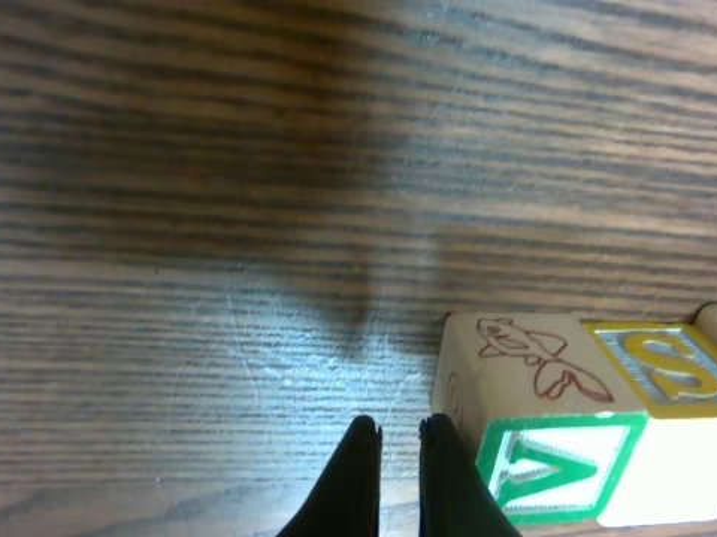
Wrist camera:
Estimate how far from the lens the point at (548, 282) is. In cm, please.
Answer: 10.0
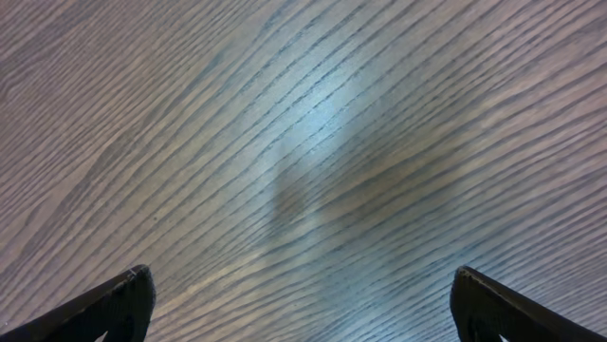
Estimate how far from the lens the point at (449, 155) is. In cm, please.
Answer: 18.5
